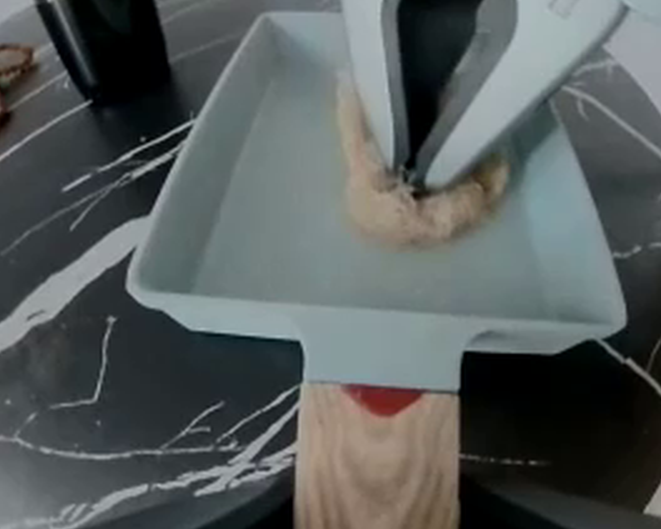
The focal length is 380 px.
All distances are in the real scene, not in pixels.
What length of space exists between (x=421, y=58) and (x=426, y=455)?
0.149 metres

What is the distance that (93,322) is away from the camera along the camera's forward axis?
147 mm

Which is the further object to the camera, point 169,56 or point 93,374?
point 169,56

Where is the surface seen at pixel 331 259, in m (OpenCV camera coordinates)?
(0.000, -0.002, 0.155)

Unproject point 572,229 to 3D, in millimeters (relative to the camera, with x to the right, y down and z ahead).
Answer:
(95, -15, 131)

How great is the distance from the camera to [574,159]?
137mm

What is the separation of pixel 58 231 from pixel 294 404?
151mm

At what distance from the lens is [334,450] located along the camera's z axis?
8.9 centimetres

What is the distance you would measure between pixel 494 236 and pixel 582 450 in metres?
0.096

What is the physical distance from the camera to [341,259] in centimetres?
15.5

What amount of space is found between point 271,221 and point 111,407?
9.9 cm

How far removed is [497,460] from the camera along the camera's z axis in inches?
4.40

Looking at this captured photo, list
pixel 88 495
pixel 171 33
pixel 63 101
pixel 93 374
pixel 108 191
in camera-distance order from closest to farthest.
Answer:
pixel 88 495
pixel 93 374
pixel 108 191
pixel 63 101
pixel 171 33

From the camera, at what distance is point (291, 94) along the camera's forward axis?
21.7 cm

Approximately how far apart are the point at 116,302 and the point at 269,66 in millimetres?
162

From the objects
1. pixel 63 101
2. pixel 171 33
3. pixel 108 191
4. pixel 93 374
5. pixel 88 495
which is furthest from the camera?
pixel 171 33

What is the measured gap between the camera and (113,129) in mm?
220

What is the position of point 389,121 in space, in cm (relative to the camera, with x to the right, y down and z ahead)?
(2.3, -5.8, 14.8)

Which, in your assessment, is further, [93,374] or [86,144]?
[86,144]

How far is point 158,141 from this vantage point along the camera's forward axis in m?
0.209

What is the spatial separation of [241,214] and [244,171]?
28 mm

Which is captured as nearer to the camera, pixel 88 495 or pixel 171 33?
pixel 88 495

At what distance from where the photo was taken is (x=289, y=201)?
17.3 cm
